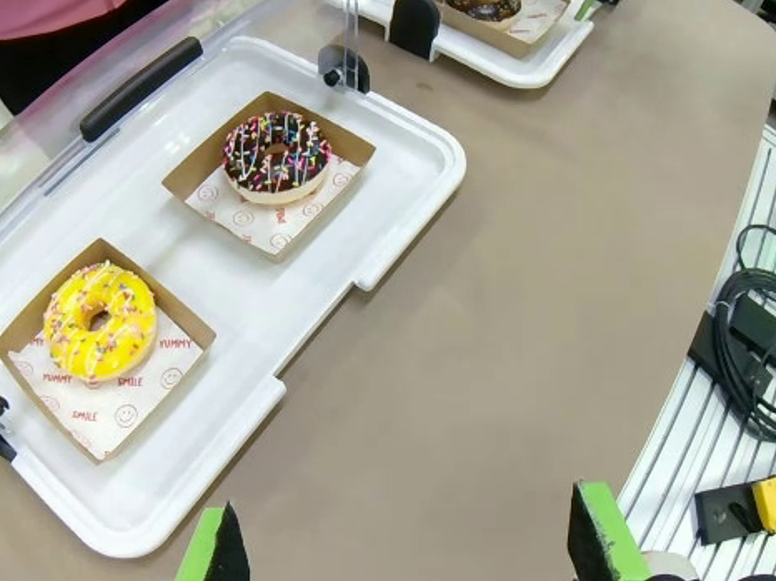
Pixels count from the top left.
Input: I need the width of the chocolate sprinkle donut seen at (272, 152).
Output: About 9.2 centimetres.
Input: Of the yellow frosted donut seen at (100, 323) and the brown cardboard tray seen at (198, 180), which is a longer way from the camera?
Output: The brown cardboard tray.
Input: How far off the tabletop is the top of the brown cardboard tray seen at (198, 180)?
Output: About 3.4 centimetres.
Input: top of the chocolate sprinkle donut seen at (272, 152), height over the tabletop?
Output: About 4.7 centimetres.
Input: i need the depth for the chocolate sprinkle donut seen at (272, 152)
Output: About 49.3 centimetres.
